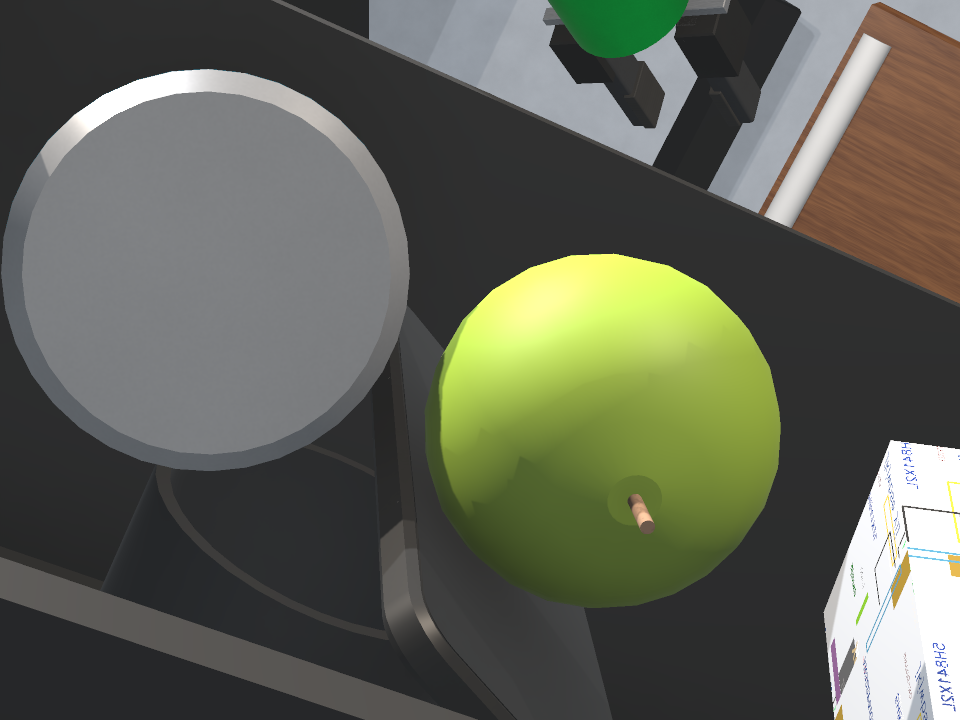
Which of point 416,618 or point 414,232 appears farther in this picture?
point 414,232

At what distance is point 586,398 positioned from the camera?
27.5 cm

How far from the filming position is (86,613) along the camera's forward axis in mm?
128

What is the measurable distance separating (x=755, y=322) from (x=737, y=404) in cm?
16.7

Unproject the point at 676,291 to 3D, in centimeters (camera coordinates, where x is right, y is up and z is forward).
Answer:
(3.5, 1.2, 28.9)

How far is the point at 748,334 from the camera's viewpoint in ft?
0.97

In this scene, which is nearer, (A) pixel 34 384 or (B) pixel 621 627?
(A) pixel 34 384

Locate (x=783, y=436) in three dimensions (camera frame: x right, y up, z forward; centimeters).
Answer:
(8.5, -2.1, 46.0)

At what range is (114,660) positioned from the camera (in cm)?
12.8

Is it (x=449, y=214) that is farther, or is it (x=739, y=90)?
(x=739, y=90)

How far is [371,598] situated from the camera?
369 millimetres

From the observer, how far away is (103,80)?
40.3 cm

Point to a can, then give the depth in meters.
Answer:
(205,270), 0.297 meters

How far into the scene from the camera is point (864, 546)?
0.39 metres

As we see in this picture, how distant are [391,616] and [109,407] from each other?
70 millimetres

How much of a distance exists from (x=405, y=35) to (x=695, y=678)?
2.50 metres

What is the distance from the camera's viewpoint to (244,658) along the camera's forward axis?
13.3 centimetres

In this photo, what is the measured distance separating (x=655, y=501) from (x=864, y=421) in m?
0.20
